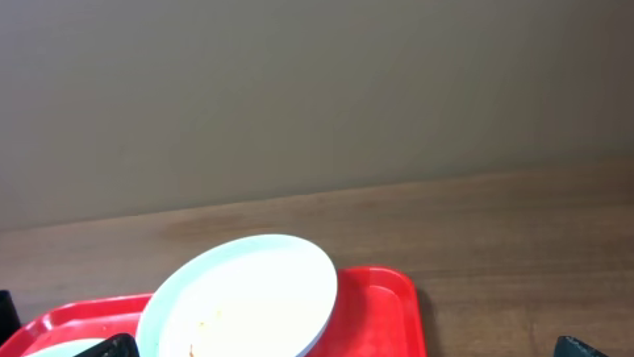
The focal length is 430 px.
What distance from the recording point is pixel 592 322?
12.16 inches

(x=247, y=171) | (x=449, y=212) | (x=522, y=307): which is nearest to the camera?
(x=522, y=307)

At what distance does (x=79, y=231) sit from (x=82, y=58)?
10.57 inches

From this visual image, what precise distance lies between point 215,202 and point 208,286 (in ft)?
0.907

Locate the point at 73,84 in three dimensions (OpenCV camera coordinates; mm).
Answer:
(-358, -137, 656)

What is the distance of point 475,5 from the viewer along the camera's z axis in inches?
20.47

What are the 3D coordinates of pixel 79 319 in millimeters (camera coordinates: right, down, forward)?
(-253, 151, 464)

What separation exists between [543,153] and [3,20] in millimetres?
779

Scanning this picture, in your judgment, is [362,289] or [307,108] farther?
[307,108]

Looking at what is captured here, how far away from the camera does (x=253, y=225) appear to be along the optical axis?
591 mm

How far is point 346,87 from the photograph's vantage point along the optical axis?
58.8 centimetres

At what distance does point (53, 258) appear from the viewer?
62.9 centimetres

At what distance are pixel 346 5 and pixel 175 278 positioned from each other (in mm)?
382

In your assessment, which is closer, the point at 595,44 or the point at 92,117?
the point at 595,44

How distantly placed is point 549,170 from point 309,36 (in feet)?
1.204

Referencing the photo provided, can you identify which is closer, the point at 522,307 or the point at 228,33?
the point at 522,307

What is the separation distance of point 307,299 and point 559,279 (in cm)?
22.9

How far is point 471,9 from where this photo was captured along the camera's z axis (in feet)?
1.713

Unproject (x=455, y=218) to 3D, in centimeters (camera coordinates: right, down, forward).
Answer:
(16.5, 4.7, 49.6)

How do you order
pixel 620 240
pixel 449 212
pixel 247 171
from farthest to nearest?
1. pixel 247 171
2. pixel 449 212
3. pixel 620 240

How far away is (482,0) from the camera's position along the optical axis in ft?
1.693

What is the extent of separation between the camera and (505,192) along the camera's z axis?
1.722 ft

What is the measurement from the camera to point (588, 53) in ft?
1.699
